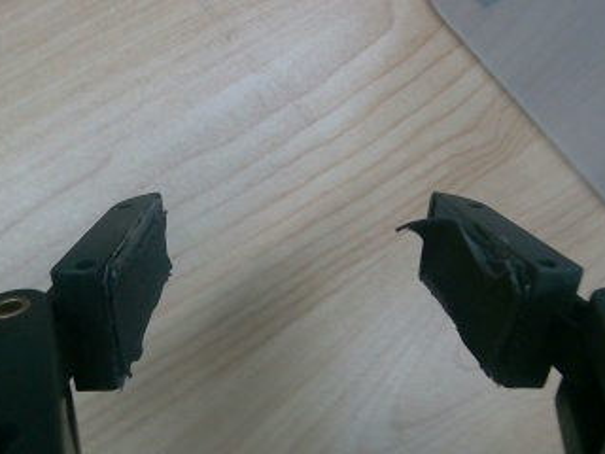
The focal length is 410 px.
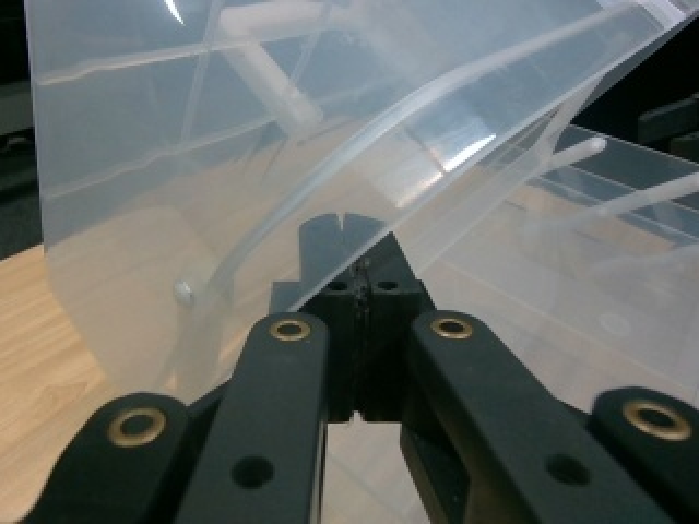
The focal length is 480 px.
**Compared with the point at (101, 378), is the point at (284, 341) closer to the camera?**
Yes

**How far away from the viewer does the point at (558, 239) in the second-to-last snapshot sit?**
Around 16.3 cm

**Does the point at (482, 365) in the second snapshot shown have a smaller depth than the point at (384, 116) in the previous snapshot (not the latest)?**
Yes

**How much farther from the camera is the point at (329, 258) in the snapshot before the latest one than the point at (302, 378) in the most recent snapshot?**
8.0 cm

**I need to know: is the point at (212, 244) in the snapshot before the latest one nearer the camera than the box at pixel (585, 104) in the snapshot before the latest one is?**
Yes

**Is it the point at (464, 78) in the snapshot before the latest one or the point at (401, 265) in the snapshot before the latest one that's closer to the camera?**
The point at (401, 265) in the snapshot before the latest one

